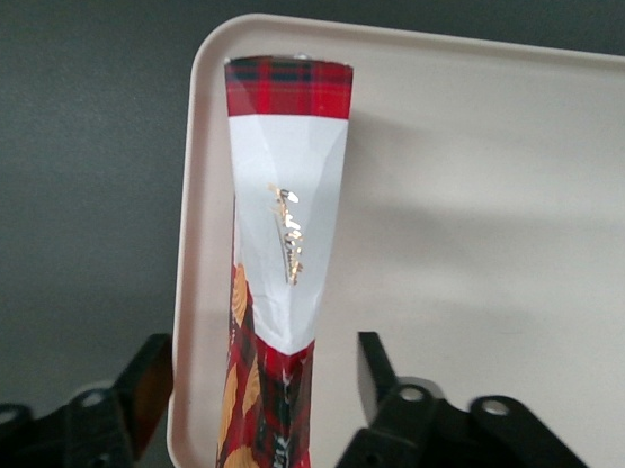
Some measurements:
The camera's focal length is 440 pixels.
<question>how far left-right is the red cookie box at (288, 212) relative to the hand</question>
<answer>1.1 cm right.</answer>
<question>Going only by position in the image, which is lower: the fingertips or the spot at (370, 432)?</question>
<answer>The spot at (370, 432).</answer>
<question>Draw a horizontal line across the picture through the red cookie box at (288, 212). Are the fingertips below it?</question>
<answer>Yes.</answer>
